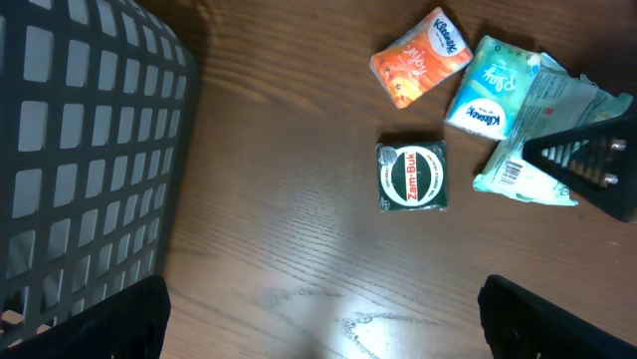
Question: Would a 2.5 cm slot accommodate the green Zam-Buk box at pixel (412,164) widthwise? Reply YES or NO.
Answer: NO

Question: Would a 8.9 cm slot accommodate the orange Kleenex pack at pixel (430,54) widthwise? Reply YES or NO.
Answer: YES

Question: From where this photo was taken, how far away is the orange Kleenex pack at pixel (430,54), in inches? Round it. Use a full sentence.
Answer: The camera sees the orange Kleenex pack at pixel (430,54) at a depth of 11 in.

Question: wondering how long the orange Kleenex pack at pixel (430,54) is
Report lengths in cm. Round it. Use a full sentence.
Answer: In the real world, the longest dimension of the orange Kleenex pack at pixel (430,54) is about 7 cm.

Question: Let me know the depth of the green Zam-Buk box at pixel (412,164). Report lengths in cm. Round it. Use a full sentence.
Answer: Measured from the camera, the green Zam-Buk box at pixel (412,164) is 29 cm away.

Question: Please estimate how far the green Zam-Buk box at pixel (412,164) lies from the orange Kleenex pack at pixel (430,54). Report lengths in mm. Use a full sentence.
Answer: The distance from the green Zam-Buk box at pixel (412,164) to the orange Kleenex pack at pixel (430,54) is 94 mm.

